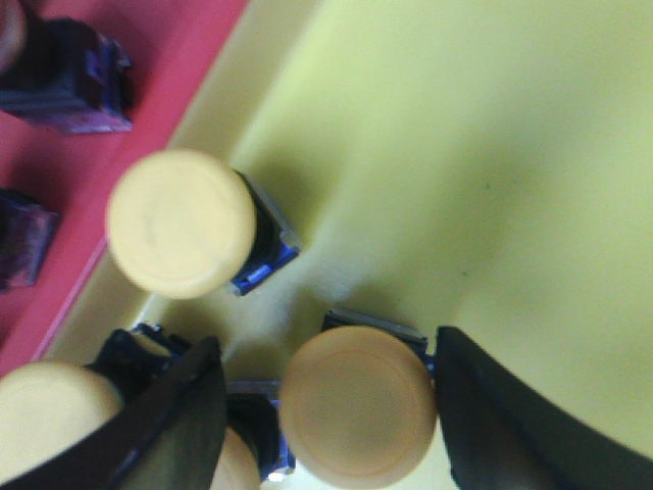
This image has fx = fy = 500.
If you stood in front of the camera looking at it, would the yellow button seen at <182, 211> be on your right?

yes

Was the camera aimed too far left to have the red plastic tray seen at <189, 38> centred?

no

